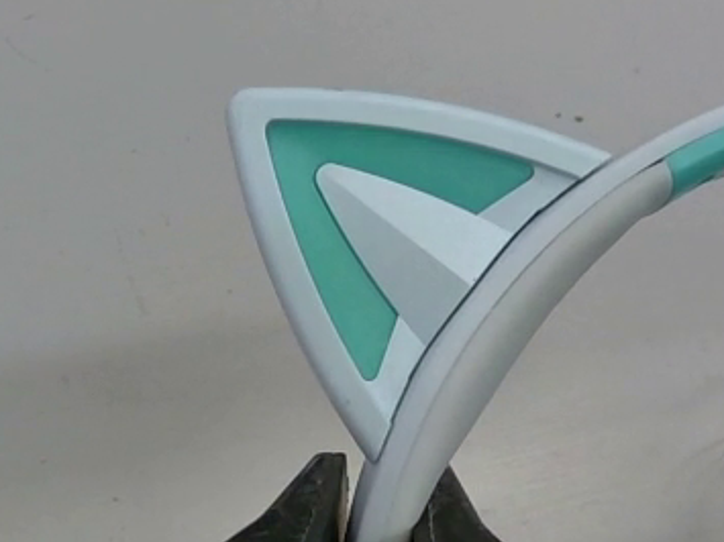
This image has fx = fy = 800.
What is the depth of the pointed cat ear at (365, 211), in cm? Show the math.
Real size ≈ 4.0 cm
Opposite edges: (231, 108), (469, 291)
Apparent size = √((469 − 231)² + (291 − 108)²) = 300 px
Distance = focal length × real size ÷ apparent size = 800 × 4.0 ÷ 300 = 10.7 cm
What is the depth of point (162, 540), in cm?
46.1
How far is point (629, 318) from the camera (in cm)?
55.9
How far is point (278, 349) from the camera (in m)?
0.51
